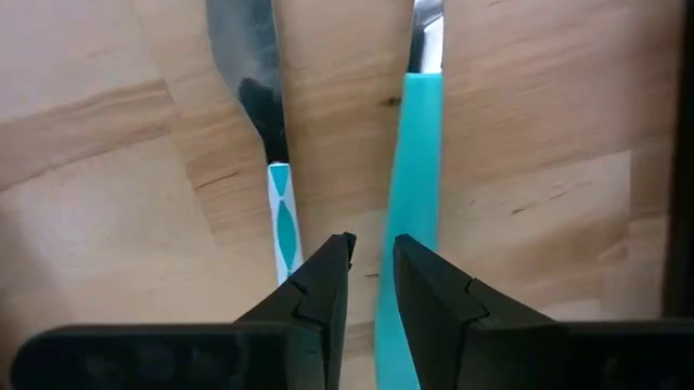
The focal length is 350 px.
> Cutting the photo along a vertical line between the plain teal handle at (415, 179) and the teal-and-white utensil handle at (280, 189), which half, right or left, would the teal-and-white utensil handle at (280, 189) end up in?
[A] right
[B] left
[B]
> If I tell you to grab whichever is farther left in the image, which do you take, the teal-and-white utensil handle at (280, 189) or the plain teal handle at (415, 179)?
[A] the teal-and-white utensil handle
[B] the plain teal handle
[A]
